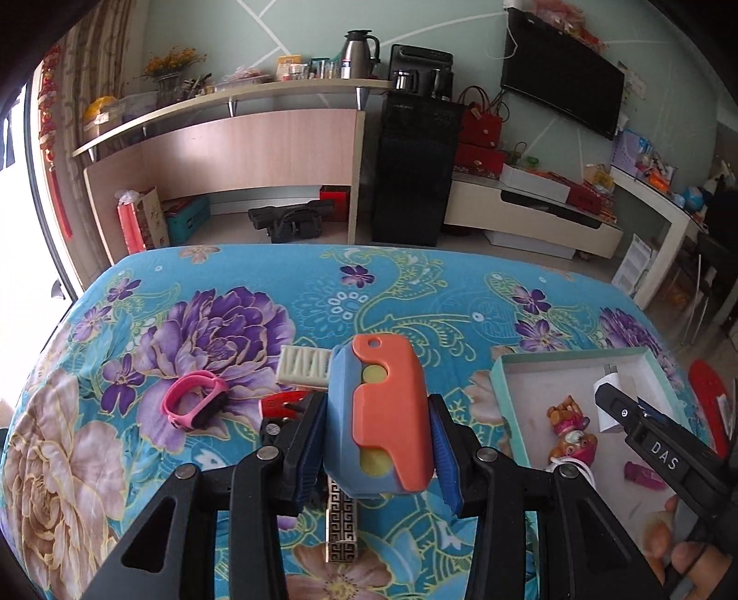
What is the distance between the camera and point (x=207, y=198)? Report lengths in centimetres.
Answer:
136.0 centimetres.
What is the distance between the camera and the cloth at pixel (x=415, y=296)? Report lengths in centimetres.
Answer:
33.9 centimetres.
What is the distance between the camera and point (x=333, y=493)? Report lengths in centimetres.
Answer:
16.8 centimetres.
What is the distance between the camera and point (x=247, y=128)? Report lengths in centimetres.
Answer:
99.8 centimetres.
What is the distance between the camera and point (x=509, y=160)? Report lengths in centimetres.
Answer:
130.8 centimetres.
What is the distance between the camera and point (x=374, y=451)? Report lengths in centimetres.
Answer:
9.5 centimetres.
